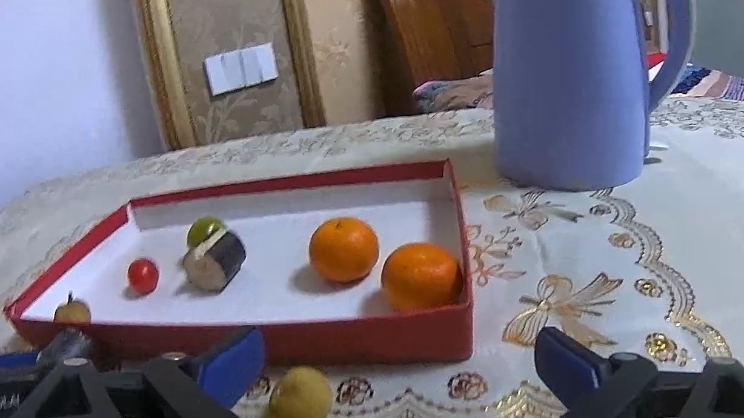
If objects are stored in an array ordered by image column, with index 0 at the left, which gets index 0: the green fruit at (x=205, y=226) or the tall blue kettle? the green fruit
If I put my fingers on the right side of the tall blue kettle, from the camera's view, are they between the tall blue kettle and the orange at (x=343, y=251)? no
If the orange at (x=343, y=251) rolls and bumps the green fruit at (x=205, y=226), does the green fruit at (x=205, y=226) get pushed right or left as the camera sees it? left
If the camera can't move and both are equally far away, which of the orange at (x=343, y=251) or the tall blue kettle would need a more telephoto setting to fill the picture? the orange
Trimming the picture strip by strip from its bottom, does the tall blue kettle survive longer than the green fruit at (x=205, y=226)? yes
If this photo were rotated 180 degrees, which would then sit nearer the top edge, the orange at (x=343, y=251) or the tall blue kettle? the orange
